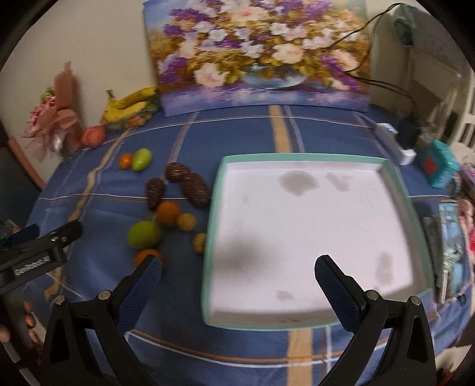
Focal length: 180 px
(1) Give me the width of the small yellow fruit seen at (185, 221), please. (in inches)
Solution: 1.1
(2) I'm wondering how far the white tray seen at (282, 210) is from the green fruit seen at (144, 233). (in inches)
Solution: 7.3
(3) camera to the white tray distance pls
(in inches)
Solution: 9.5
